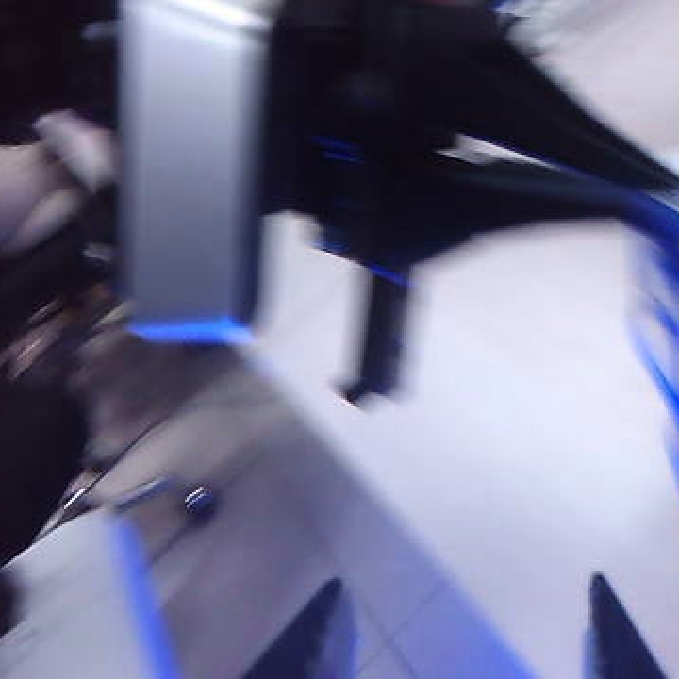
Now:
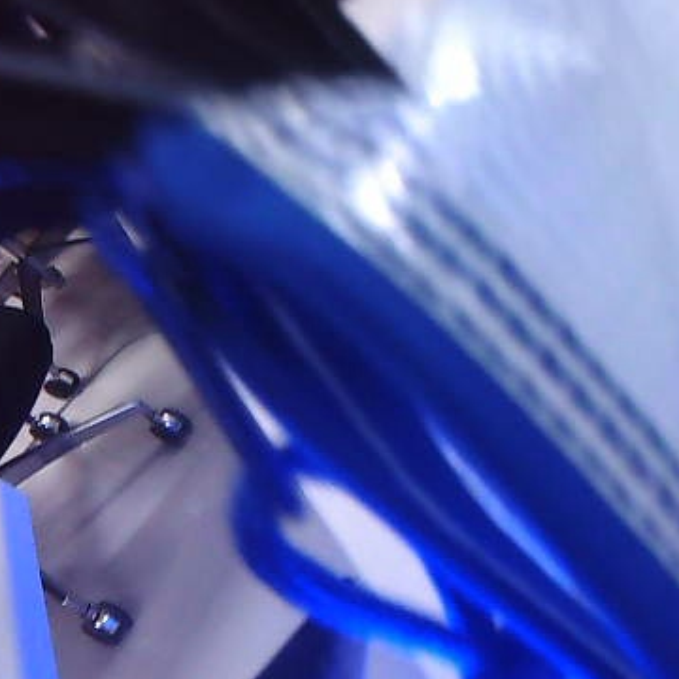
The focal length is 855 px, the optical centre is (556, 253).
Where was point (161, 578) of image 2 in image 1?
[190, 649]
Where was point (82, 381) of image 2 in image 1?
[113, 457]
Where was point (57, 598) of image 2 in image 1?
hidden
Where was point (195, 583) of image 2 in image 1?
[224, 654]
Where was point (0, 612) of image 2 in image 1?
[126, 616]
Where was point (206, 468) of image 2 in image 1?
[234, 541]
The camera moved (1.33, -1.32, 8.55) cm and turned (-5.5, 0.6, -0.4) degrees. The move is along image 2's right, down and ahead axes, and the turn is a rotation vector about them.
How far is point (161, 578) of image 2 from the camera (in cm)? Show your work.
Same point in image 1: (190, 649)
Lens distortion: small
With the camera's turn undone = (190, 649) rotated by (5.5, -0.6, 0.4) degrees = (191, 552)
Disparity in x = 191 - 161 = 30 px
Pixels from centre = 191 - 556 = -365 px
Depth = (focal length × move right - pixels from centre × move ahead) / disparity = (855 × 1.33 - (-365) × 8.55) / 30 = (1137.15 - (-3120.75)) / 30 = 4257.9 / 30 = 141.9 cm
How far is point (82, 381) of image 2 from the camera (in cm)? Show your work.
Same point in image 1: (113, 457)
Lens distortion: small
With the camera's turn undone = (113, 457) rotated by (5.5, -0.6, 0.4) degrees = (109, 370)
Disparity in x = 109 - 82 = 27 px
Pixels from centre = 109 - 556 = -447 px
Depth = (focal length × move right - pixels from centre × move ahead) / disparity = (855 × 1.33 - (-447) × 8.55) / 27 = (1137.15 - (-3821.85)) / 27 = 4959 / 27 = 183.7 cm
